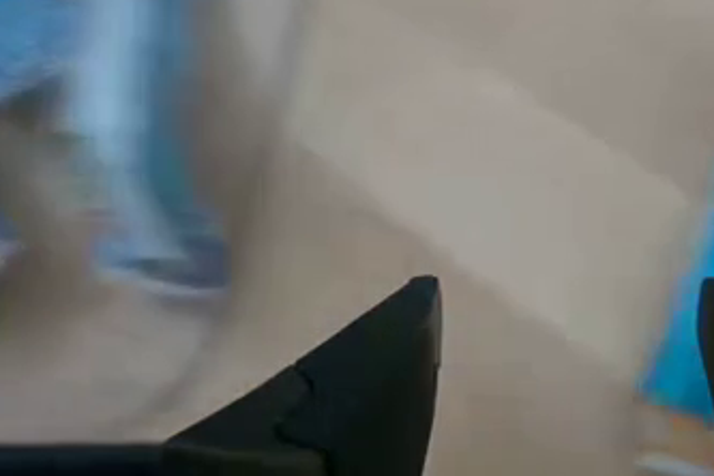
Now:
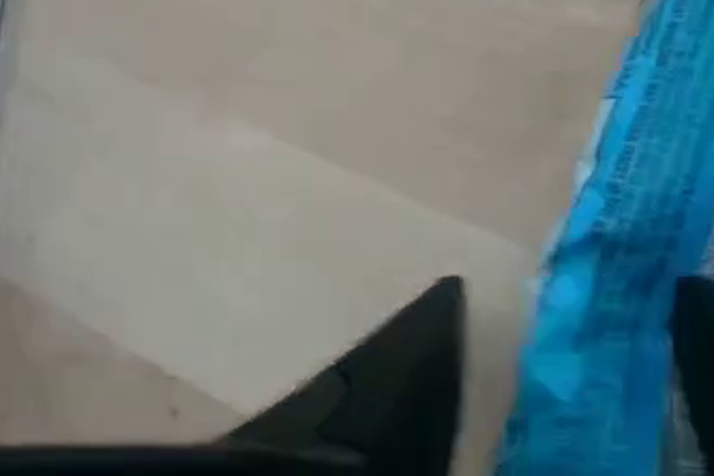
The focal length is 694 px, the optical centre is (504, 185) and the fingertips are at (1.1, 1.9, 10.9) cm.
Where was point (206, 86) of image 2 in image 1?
[464, 44]
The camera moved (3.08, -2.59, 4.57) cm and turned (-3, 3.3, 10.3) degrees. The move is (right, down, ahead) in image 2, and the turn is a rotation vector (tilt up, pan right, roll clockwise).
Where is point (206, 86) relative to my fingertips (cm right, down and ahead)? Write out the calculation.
Match in image 1: (464, 44)
Lens distortion: small
Corrected for the turn = (464, 44) rotated by (3, -3.3, -10.3) degrees = (395, 18)
Disparity in x = 395 − 206 = 189 px
Pixels from centre = 395 − 504 = -109 px
Depth = (focal length × move right − pixels from centre × move ahead) ÷ disparity = (694 × 3.08 − (-109) × 4.57) ÷ 189 = (2137.52 − (-498.13)) ÷ 189 = 2635.65 ÷ 189 = 13.9 cm
Right of the camera = (x − centre x) × depth ÷ focal length = (206 − 504) × 13.9 ÷ 694 = -6.0 cm
Down from the camera = (y − centre y) × depth ÷ focal length = (86 − 185) × 13.9 ÷ 694 = -2.0 cm
From the fingertips = (right, down, depth) − fingertips = (-6.0, -2.0, 13.9) − (1.1, 1.9, 10.9) = (-7.1, -3.9, 3.0) cm
Between the fingers? no
